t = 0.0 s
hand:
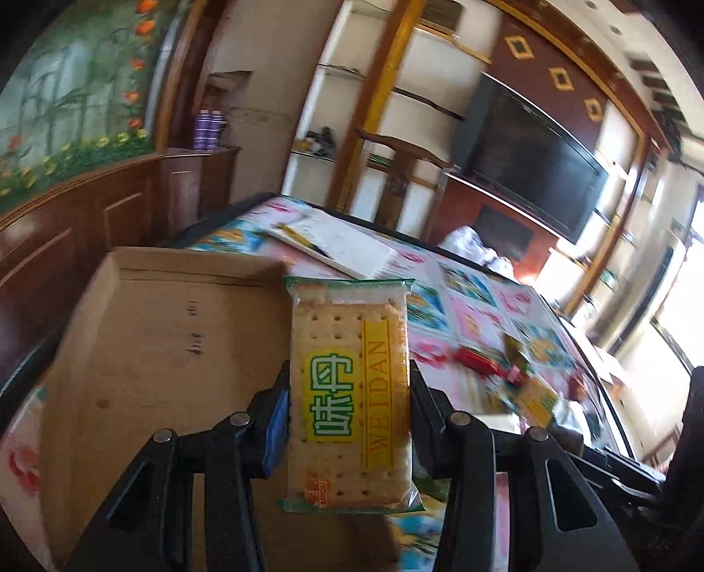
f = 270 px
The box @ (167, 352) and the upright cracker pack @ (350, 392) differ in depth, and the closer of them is the upright cracker pack.
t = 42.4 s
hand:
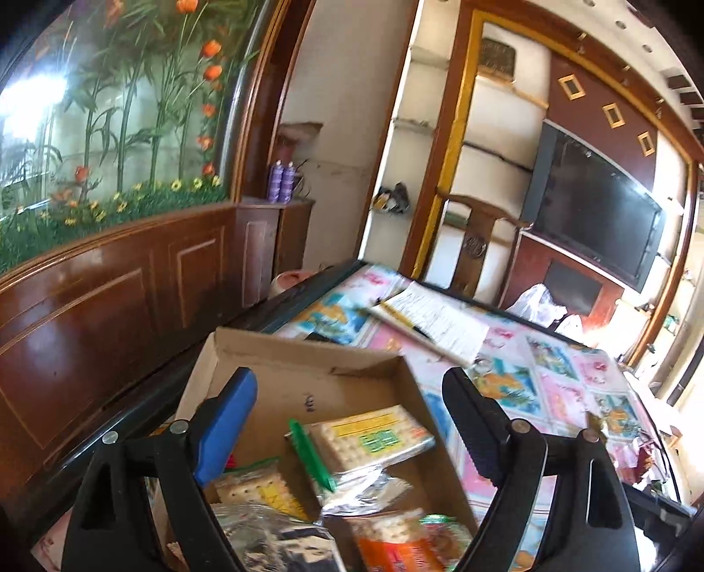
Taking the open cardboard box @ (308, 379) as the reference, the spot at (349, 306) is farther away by 17.9 cm.
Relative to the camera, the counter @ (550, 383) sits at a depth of 35.9 cm.
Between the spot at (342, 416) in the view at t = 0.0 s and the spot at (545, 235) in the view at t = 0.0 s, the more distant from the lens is the spot at (545, 235) in the view at t = 0.0 s.
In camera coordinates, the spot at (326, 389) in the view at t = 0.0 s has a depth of 10.0 cm.
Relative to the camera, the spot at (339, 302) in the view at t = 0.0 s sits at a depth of 11.5 cm.
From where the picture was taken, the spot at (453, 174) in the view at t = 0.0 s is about 132.1 cm away.
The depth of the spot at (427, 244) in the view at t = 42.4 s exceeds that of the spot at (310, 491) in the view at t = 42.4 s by 133.4 cm.
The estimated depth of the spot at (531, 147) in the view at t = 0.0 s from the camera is 116.7 cm.
